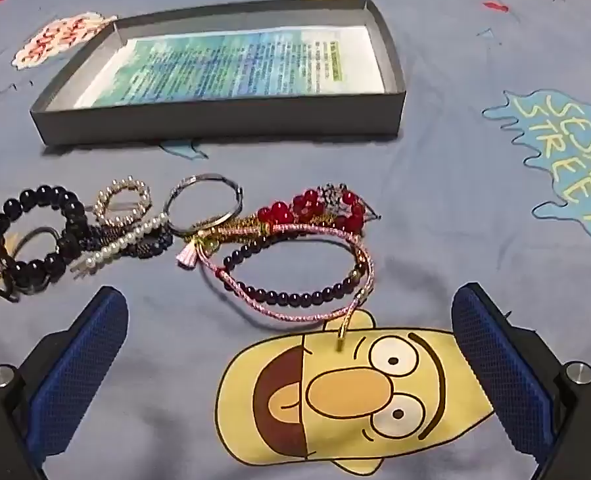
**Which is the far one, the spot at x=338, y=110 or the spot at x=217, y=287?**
spot at x=338, y=110

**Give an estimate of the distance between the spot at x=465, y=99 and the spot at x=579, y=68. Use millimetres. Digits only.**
184

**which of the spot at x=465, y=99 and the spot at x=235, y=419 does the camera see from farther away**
spot at x=465, y=99

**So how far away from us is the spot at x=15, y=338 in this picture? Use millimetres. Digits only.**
192

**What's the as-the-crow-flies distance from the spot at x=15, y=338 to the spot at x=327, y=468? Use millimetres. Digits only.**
184

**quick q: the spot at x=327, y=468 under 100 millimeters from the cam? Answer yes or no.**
no

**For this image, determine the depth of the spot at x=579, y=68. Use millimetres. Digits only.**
329

